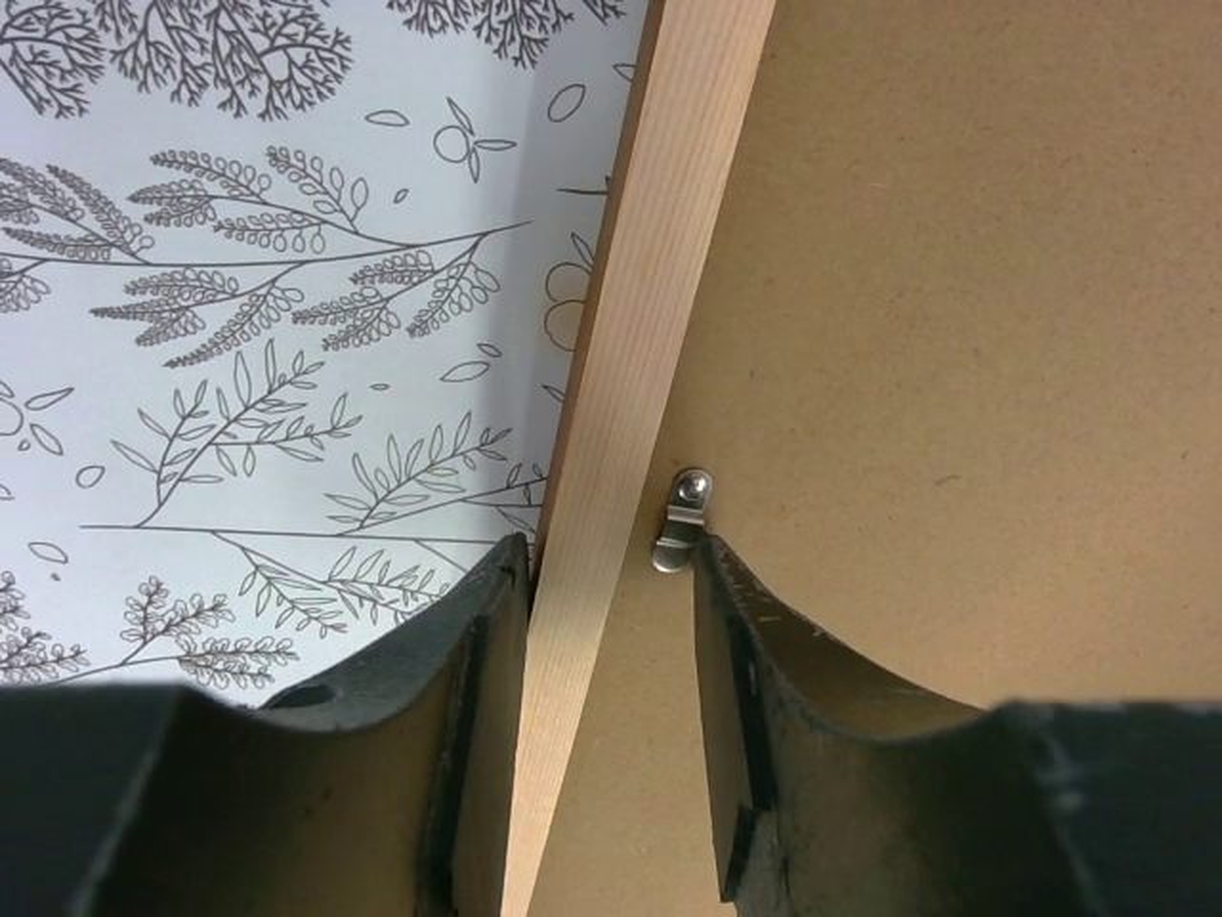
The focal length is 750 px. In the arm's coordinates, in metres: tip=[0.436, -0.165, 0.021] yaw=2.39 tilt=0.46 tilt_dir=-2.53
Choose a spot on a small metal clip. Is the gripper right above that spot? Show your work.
Small metal clip: at (676, 543)
Going straight down, the gripper lands at: (612, 559)
Offset right in the image ≈ 0.013 m
Offset up in the image ≈ 0.002 m
Image right, in the arm's axes = (cos(yaw), sin(yaw)) = (cos(2.39), sin(2.39)) = (-0.731, 0.683)
Image up, in the arm's axes = (-sin(yaw), cos(yaw)) = (-0.683, -0.731)
Move = offset right × image right + offset up × image up = 0.013 × (-0.731, 0.683) + 0.002 × (-0.683, -0.731) = (-0.011, 0.007) m
Goal = tip + move = (0.436, -0.165) + (-0.011, 0.007) = (0.425, -0.158) m
Length of the move = √((-0.011)² + 0.007²) = 0.013 m
Lined up (within 0.02 m)? 0.013 < 0.02, so yes
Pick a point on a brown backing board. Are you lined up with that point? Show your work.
Brown backing board: at (948, 392)
Going straight down, the gripper lands at: (612, 559)
Offset right in the image ≈ 0.063 m
Offset up in the image ≈ 0.033 m
Image right, in the arm's axes = (cos(yaw), sin(yaw)) = (cos(2.39), sin(2.39)) = (-0.731, 0.683)
Image up, in the arm's axes = (-sin(yaw), cos(yaw)) = (-0.683, -0.731)
Move = offset right × image right + offset up × image up = 0.063 × (-0.731, 0.683) + 0.033 × (-0.683, -0.731) = (-0.069, 0.019) m
Goal = tip + move = (0.436, -0.165) + (-0.069, 0.019) = (0.367, -0.146) m
Length of the move = √((-0.069)² + 0.019²) = 0.072 m
Lined up (within 0.02 m)? 0.072 ≥ 0.02, so no
